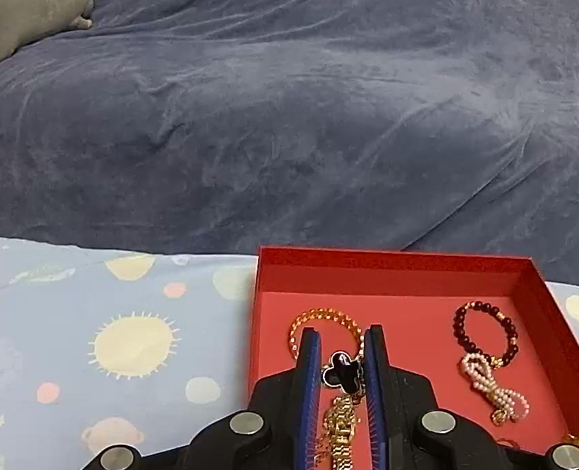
Tell me the distance between the camera and point (388, 18).

962 mm

Tell me the distance between the camera and point (410, 82).

810 mm

Tell me the distance between the camera and point (336, 1).

956 mm

